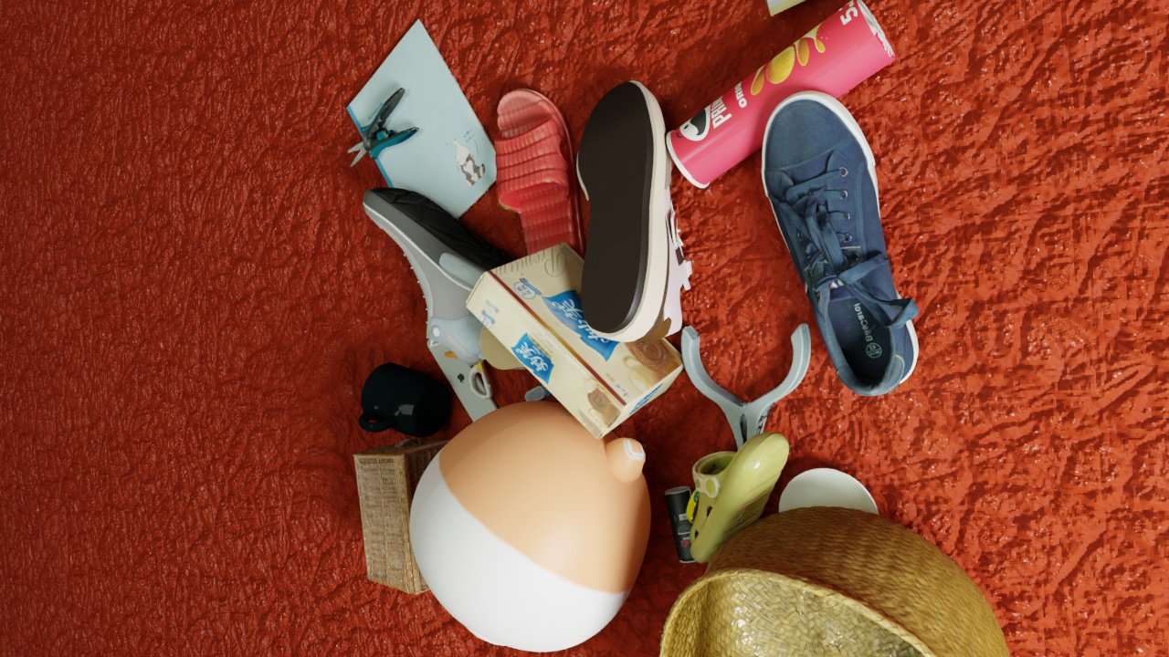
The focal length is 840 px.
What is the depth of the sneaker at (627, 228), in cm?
91.3
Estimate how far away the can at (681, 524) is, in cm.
95.2
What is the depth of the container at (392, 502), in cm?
113.7
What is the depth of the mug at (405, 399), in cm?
112.9
